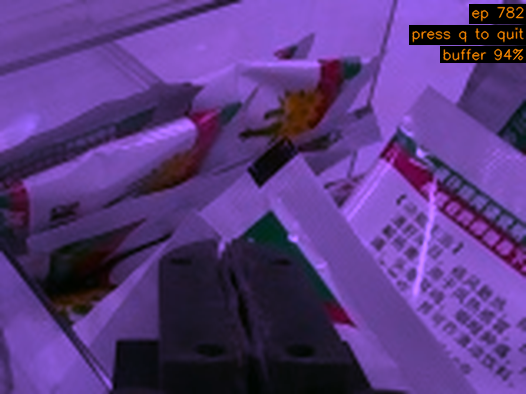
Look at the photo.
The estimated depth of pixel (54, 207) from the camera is 15.9 centimeters.
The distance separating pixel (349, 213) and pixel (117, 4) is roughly 7.7 centimeters.
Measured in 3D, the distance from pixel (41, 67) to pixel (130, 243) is 4.8 centimeters.
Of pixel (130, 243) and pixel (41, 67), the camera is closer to pixel (41, 67).
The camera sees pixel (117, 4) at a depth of 17.1 centimeters.
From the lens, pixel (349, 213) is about 13.8 centimeters away.
